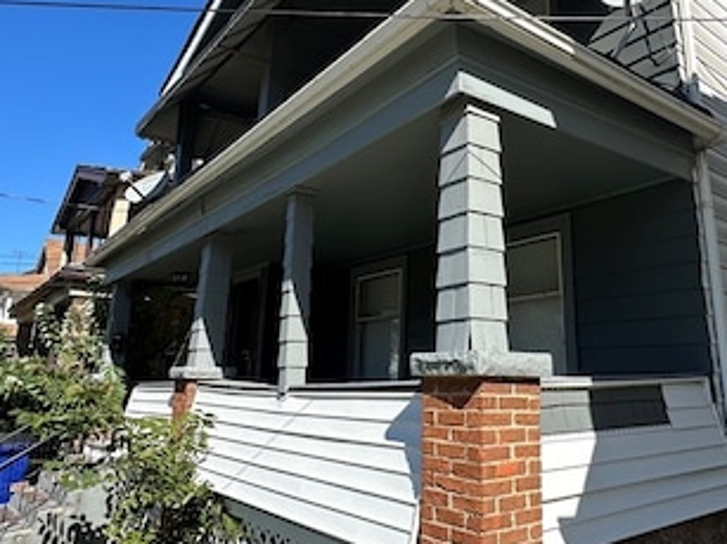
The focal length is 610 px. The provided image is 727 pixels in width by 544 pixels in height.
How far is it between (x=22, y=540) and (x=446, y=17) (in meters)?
7.48

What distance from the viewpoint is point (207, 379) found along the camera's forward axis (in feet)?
22.0

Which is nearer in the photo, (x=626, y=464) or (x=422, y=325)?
(x=626, y=464)

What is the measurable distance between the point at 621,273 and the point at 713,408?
1.31 metres

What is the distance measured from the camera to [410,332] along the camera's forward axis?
8.00 m

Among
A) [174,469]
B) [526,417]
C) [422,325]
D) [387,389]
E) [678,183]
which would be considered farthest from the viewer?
[422,325]

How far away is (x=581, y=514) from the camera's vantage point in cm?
341

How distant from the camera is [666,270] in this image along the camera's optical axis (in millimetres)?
4815

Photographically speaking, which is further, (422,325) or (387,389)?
(422,325)

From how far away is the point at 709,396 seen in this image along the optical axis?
4448mm

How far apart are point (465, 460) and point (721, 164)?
3.71 meters

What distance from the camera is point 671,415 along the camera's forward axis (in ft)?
13.5

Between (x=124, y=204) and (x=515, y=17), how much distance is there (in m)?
15.1

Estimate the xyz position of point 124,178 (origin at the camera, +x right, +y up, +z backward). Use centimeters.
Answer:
(-571, 240, -1550)

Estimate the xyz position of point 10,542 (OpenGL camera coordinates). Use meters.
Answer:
(-3.86, -2.96, -7.62)

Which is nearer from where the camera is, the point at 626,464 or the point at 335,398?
the point at 626,464

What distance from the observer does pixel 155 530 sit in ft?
20.1

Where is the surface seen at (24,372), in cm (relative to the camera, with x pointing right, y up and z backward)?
(-553, -158, -1107)

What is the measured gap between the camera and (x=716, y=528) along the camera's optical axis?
4275 millimetres

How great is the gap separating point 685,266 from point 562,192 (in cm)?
121

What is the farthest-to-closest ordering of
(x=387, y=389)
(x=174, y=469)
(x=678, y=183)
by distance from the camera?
1. (x=174, y=469)
2. (x=678, y=183)
3. (x=387, y=389)

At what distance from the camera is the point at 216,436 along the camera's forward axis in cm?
610

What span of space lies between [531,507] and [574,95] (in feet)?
8.54
